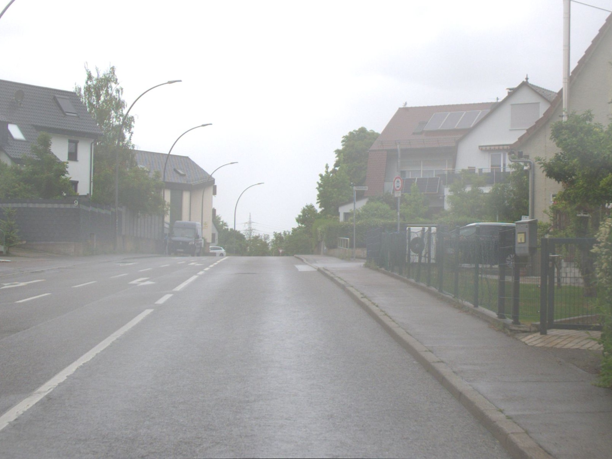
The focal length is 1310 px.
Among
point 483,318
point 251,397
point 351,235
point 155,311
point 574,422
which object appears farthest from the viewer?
point 351,235

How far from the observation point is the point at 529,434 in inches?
329

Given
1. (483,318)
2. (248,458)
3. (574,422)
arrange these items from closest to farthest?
1. (248,458)
2. (574,422)
3. (483,318)

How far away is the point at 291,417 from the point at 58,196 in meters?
55.3

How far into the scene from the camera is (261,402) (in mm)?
10411

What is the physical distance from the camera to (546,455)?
7655 mm

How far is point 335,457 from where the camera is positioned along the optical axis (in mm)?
8135

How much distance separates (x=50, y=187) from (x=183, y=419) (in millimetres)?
57063

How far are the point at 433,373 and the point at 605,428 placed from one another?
3.44 m

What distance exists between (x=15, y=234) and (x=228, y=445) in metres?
52.0

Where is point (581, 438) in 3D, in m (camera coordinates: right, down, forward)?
(1.71, 1.29, 8.15)

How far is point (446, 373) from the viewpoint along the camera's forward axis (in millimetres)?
11689

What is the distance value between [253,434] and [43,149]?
5864 cm

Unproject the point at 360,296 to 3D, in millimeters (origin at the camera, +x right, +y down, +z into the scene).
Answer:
(1000, 1220, 24185)

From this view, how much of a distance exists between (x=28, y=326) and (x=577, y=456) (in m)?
11.7

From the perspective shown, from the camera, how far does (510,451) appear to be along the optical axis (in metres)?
8.25

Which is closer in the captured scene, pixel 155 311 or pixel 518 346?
pixel 518 346

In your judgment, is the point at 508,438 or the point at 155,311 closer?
the point at 508,438

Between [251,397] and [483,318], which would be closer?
[251,397]

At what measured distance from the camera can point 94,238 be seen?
6394cm

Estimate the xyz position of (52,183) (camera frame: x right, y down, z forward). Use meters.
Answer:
(-12.71, -2.30, 65.42)

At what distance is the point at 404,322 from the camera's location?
1703cm

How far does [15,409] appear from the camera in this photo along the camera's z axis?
10.1 m
